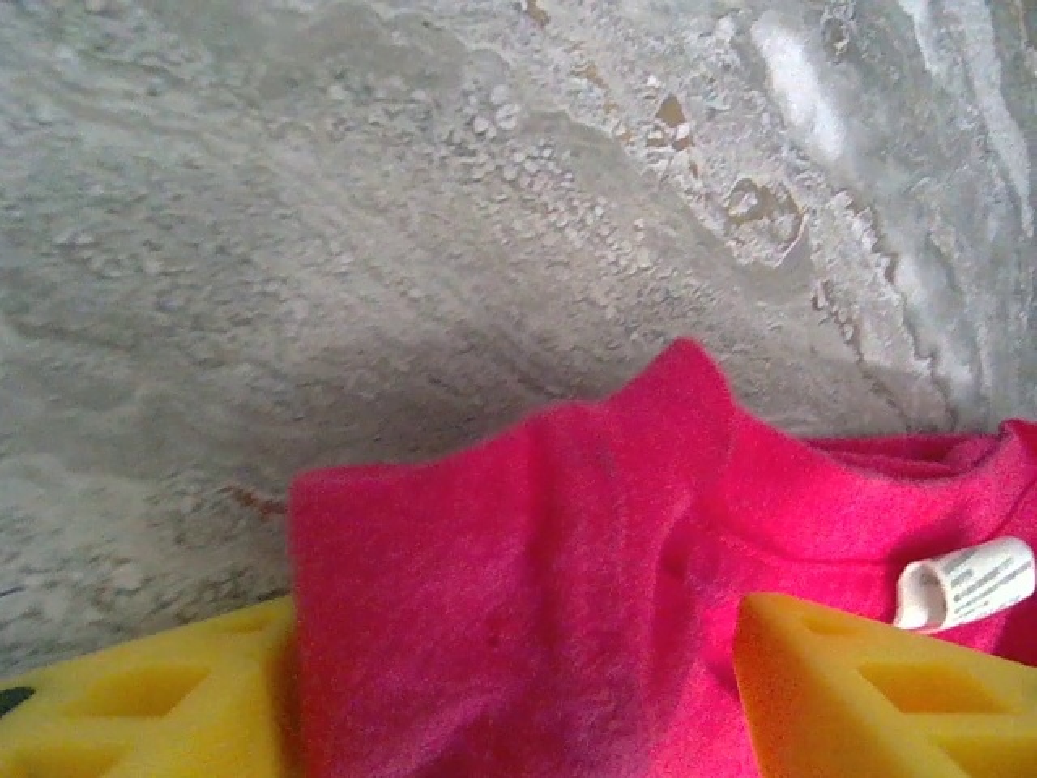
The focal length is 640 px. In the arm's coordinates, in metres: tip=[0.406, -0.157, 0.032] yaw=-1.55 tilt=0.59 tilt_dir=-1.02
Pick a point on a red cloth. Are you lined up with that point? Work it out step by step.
Red cloth: pixel (535, 535)
Where the gripper would land: (535, 629)
Gap right in the picture ≈ -0.003 m
Gap up in the picture ≈ 0.016 m
Picture right, in the arm's axes = (cos(yaw), sin(yaw)) = (cos(-1.55), sin(-1.55)) = (0.021, -1.000)
Picture up, in the arm's axes = (-sin(yaw), cos(yaw)) = (1.000, 0.021)
Move = gap right × picture right + gap up × picture up = -0.003 × (0.021, -1.000) + 0.016 × (1.000, 0.021) = (0.016, 0.003) m
New position = tip + move = (0.406, -0.157) + (0.016, 0.003) = (0.422, -0.154) m
Distance to move = √(0.016² + 0.003²) = 0.016 m
Lined up (within 0.02 m)? 0.016 < 0.02, so yes
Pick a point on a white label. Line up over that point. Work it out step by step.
White label: pixel (968, 579)
Where the gripper would land: (535, 629)
Gap right in the picture ≈ 0.084 m
Gap up in the picture ≈ -0.006 m, ignoring height (the point only appears above the landing spot because of the viewpoint)
Picture right, in the arm's axes = (cos(yaw), sin(yaw)) = (cos(-1.55), sin(-1.55)) = (0.021, -1.000)
Picture up, in the arm's axes = (-sin(yaw), cos(yaw)) = (1.000, 0.021)
Move = gap right × picture right + gap up × picture up = 0.084 × (0.021, -1.000) + (-0.006) × (1.000, 0.021) = (-0.004, -0.084) m
New position = tip + move = (0.406, -0.157) + (-0.004, -0.084) = (0.402, -0.241) m
Distance to move = √((-0.004)² + (-0.084)²) = 0.084 m
Already lined up (within 0.02 m)? 0.084 ≥ 0.02, so no
